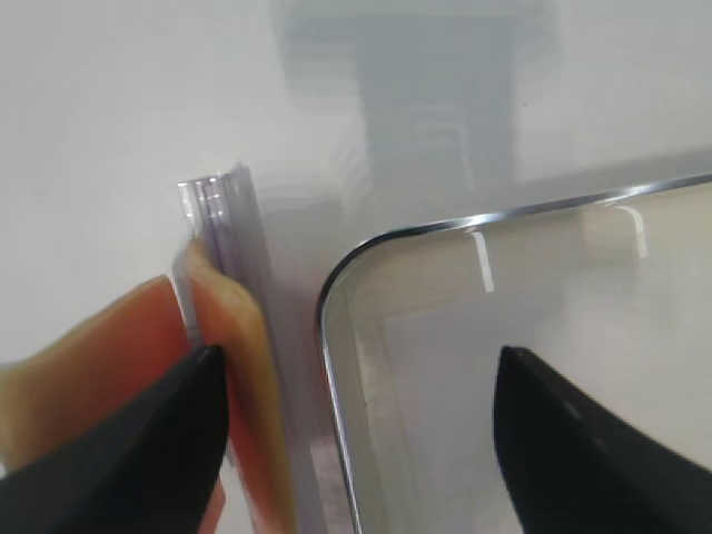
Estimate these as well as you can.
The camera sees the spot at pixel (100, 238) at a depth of 17.8cm.
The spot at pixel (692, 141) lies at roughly 18.1cm from the camera.
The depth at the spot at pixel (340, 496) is 20.4cm.
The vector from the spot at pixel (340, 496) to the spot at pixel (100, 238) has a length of 12.6cm.
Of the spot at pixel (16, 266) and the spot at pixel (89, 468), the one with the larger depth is the spot at pixel (16, 266).
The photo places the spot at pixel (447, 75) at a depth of 17.2cm.
